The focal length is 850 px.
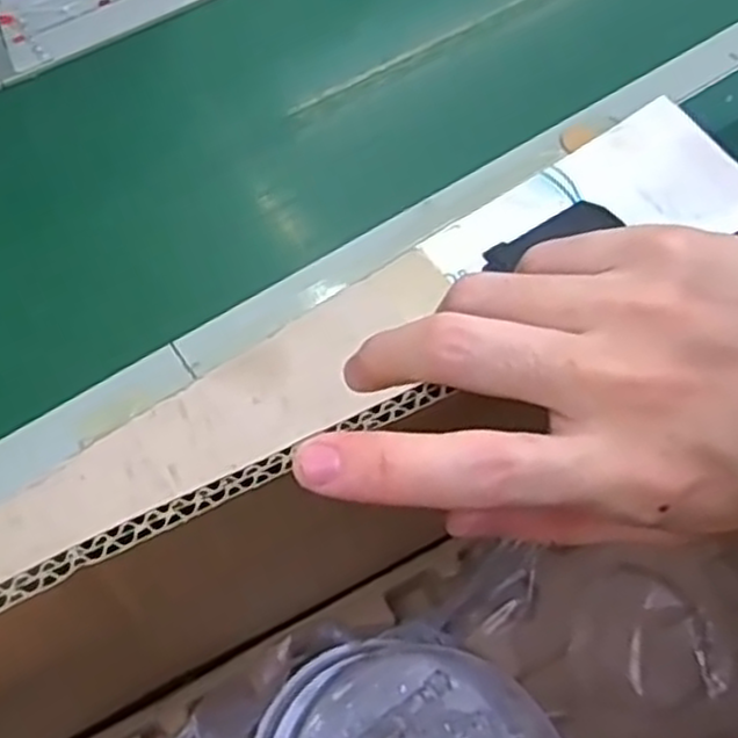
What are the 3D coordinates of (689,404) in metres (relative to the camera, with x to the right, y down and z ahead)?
(0.075, 0.007, 0.212)

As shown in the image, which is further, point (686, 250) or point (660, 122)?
point (660, 122)

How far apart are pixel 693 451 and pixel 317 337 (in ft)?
1.48

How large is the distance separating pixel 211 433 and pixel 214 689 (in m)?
0.18

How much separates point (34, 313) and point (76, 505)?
12.16 inches

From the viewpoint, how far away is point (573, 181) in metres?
0.72

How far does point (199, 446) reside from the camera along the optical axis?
589mm

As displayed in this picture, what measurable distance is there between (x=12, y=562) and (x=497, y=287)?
0.43 metres

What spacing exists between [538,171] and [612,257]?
519 mm

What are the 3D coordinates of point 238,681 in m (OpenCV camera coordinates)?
(-0.074, 0.168, 0.476)

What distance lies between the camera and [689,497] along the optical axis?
0.22 meters

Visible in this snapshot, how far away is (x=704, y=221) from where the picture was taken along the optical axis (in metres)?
0.73

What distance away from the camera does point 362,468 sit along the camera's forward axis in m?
0.20

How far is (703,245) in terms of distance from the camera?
0.741 ft

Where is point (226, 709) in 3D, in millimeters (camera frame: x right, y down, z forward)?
(-79, 180, 470)

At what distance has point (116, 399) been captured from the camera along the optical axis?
59.5 centimetres

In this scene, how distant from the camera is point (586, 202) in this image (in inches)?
28.01

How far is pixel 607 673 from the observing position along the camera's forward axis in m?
0.54

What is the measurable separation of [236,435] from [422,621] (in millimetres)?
176
